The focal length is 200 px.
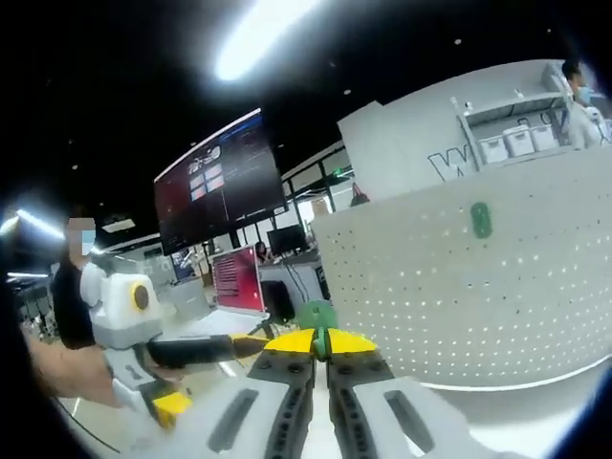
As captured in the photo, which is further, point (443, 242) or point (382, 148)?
point (382, 148)

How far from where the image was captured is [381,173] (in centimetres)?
261.3

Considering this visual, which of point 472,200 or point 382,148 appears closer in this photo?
point 472,200

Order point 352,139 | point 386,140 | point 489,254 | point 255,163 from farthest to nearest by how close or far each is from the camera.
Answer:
point 352,139 > point 386,140 > point 255,163 > point 489,254

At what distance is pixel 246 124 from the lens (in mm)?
551

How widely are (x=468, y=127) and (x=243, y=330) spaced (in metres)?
2.28

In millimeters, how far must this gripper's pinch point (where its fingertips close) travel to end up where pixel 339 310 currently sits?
288

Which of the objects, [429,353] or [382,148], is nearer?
[429,353]

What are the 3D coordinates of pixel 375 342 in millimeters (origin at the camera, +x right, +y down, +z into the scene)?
(113, 213, 347)

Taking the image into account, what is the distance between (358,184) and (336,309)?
8.717ft

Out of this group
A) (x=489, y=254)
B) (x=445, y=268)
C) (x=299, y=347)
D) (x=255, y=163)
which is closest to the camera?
(x=299, y=347)

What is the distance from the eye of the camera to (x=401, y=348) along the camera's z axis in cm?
30.7

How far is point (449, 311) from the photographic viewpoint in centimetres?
23.6

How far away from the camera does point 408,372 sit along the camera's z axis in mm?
302

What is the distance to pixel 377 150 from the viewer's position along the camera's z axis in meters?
2.58

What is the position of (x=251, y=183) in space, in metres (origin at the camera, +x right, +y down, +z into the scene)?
(-0.195, -0.152, 0.560)

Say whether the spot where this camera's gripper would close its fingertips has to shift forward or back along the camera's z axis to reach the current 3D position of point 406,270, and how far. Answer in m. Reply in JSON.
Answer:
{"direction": "forward", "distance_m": 0.150}

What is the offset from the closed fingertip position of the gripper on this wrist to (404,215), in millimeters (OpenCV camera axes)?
(108, -82, 136)

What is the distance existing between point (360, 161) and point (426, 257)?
109.33 inches

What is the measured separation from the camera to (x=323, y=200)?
4.33 metres

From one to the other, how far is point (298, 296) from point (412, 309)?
234.7 cm

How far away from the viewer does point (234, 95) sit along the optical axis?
5.760 ft

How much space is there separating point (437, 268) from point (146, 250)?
21.414 feet

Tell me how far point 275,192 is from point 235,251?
30.1cm

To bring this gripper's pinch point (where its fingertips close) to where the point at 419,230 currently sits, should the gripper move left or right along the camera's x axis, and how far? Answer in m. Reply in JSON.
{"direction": "right", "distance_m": 0.127}

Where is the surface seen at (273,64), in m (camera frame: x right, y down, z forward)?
(-0.474, -1.787, 1.519)

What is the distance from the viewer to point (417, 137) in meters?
2.26
